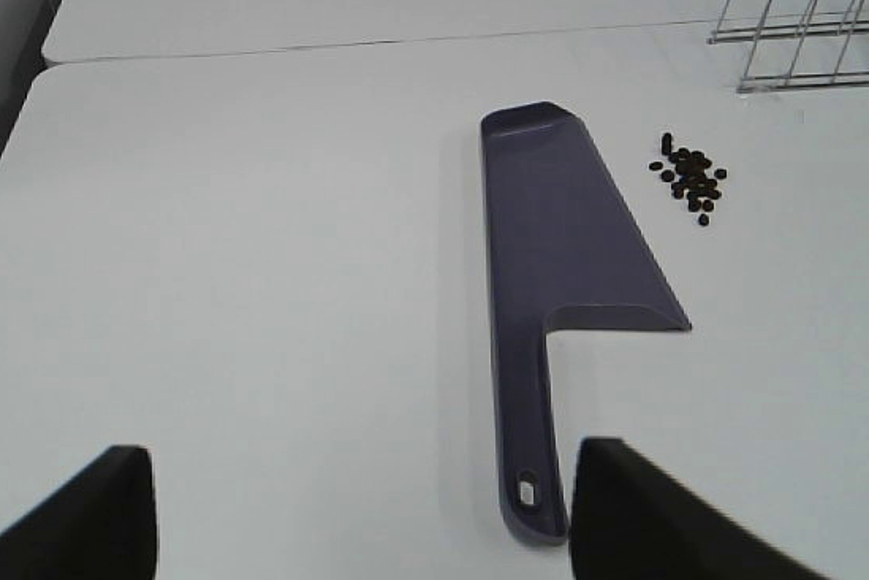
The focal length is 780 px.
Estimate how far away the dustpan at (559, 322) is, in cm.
42.9
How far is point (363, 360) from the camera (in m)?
0.44
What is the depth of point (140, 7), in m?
0.69
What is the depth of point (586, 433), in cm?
39.9
